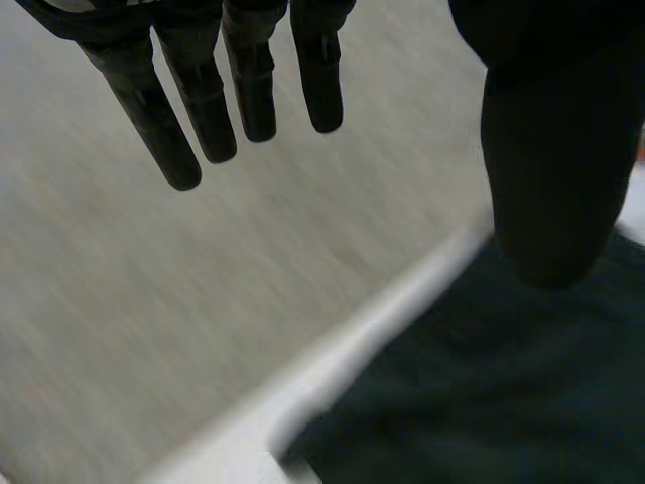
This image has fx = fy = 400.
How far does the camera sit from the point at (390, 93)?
around 71.7 centimeters

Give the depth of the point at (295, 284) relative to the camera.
around 67.6 centimeters

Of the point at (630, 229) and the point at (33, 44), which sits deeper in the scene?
the point at (33, 44)

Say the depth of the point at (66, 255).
around 57.3 centimeters

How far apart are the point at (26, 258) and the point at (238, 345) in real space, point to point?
around 33.1 centimeters

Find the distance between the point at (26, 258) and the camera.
around 55.8 centimeters

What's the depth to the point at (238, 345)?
around 65.0 centimeters

